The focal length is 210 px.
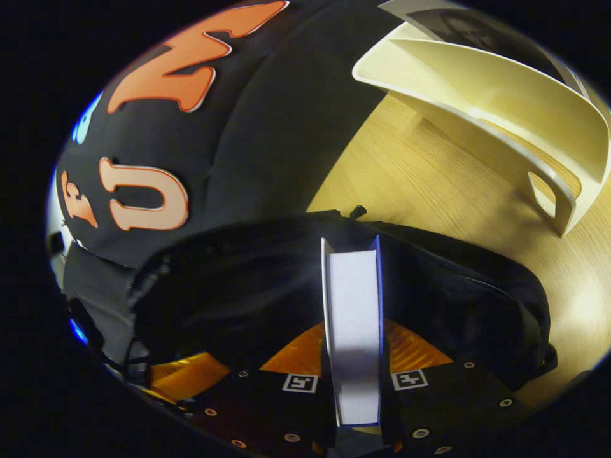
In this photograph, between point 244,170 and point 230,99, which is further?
point 244,170

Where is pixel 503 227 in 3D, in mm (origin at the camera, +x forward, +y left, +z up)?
(144, -210, 4)

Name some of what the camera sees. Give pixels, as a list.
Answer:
- black fabric schoolbag [242,286]

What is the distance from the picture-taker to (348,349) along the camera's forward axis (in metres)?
0.098

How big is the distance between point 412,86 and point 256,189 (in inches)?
17.93

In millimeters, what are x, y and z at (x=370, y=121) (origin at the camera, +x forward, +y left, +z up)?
(424, -144, 305)

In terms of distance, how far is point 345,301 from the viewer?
10.8 centimetres

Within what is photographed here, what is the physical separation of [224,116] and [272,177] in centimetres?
23.0

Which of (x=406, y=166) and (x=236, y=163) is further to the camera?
(x=236, y=163)

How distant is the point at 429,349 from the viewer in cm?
7.7

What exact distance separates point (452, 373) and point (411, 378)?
0.019 meters

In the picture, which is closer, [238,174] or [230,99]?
[230,99]

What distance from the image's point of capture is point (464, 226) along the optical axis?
0.642ft

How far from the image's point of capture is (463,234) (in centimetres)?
19.6

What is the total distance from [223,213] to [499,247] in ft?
2.031

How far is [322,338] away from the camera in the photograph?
11.2 centimetres

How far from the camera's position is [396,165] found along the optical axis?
0.323 meters

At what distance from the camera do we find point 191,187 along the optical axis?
459 mm
